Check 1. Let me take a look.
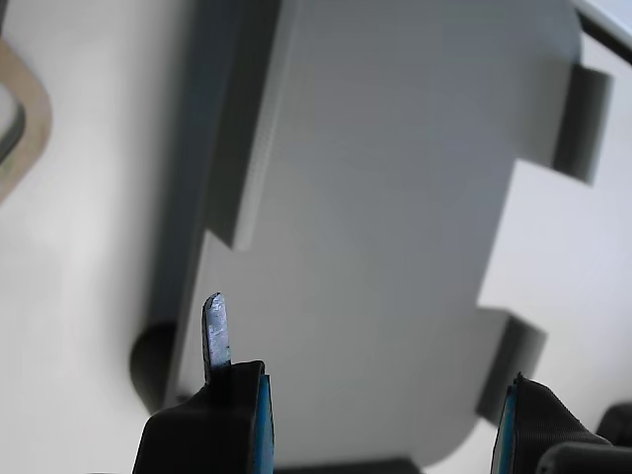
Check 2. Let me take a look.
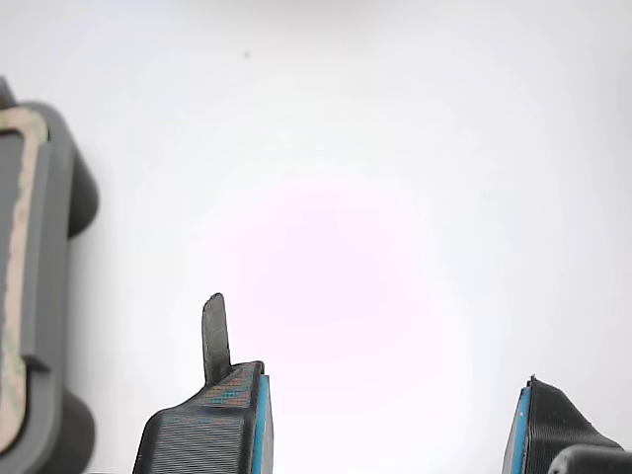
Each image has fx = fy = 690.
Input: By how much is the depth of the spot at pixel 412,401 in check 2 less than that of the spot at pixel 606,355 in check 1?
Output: 202 mm
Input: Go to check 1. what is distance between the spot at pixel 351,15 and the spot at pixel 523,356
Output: around 191 mm
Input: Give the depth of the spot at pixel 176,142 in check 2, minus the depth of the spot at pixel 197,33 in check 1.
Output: 85 mm
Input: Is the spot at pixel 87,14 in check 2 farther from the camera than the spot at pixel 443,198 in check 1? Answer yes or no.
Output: yes
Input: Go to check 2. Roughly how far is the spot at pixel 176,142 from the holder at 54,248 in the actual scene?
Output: around 103 mm
